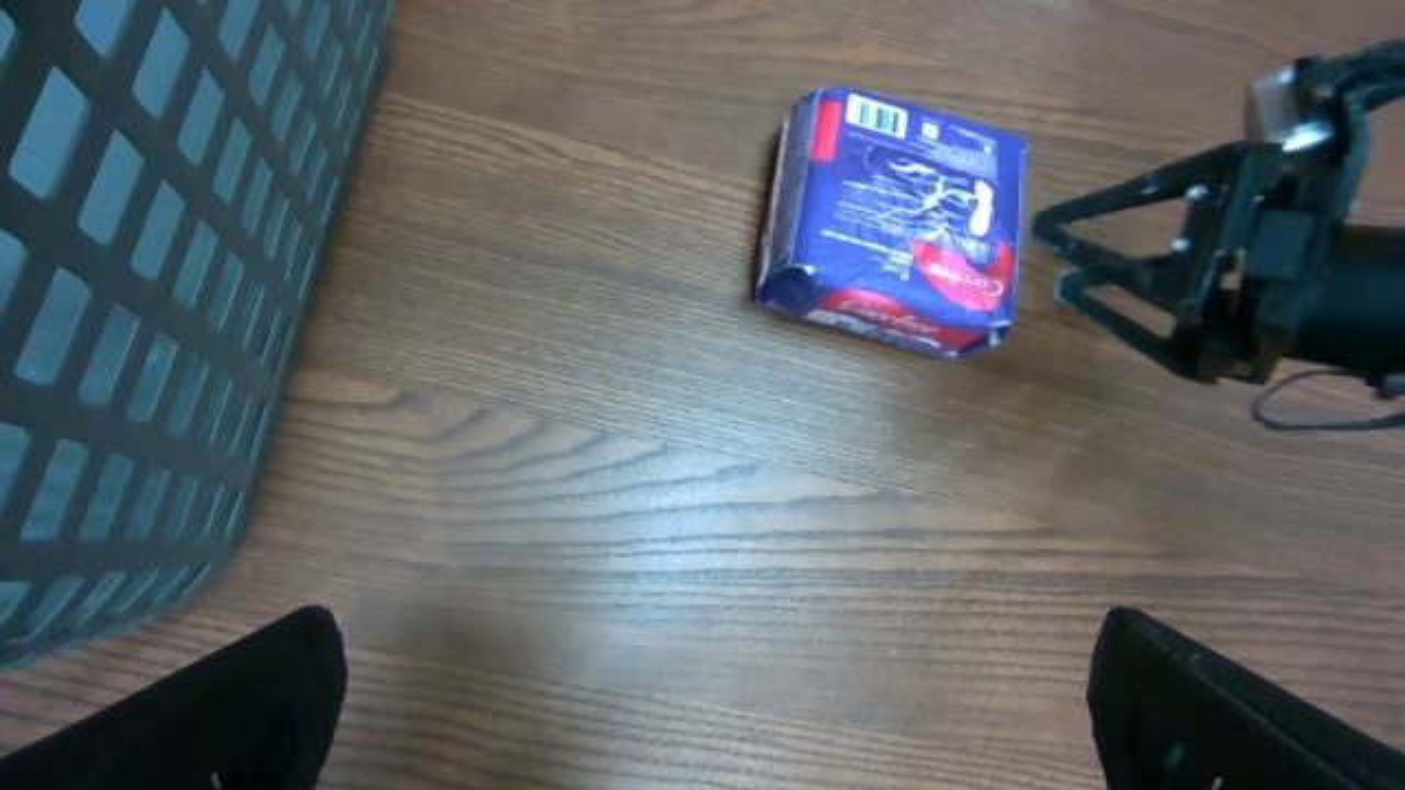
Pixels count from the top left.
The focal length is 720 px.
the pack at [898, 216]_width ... 13 cm
